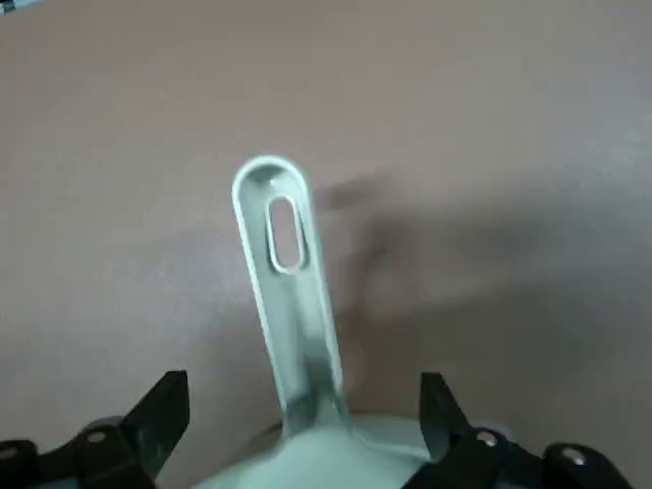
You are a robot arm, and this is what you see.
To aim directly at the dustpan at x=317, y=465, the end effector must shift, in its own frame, down.
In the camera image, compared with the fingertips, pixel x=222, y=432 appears lower.
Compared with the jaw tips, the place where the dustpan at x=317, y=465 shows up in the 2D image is lower.
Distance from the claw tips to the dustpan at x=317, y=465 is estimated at 0.07 metres.
